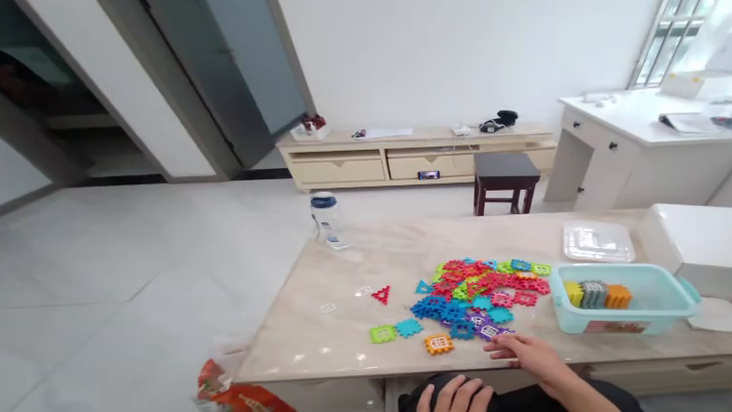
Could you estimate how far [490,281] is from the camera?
72.8 cm

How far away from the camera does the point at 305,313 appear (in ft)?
2.508

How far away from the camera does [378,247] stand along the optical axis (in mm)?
994

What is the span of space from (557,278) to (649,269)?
22.7cm

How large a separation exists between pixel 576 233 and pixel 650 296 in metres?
0.350

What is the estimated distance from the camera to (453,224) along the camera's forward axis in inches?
42.66

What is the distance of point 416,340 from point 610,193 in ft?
3.574

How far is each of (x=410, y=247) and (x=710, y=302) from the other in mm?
765

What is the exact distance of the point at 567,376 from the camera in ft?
1.076

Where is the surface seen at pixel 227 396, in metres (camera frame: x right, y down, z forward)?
(-0.340, 0.607, 0.766)

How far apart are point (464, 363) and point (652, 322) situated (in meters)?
0.385

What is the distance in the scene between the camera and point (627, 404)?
336 millimetres

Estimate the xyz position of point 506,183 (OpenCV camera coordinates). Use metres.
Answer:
(0.634, -0.144, 1.447)

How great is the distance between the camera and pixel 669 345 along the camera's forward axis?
1.539 feet

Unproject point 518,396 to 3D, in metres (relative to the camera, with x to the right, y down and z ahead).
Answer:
(0.236, 0.400, 0.412)

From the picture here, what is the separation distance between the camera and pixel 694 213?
70.0 centimetres

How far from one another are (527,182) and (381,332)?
3.788 feet

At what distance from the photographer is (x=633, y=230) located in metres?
0.828
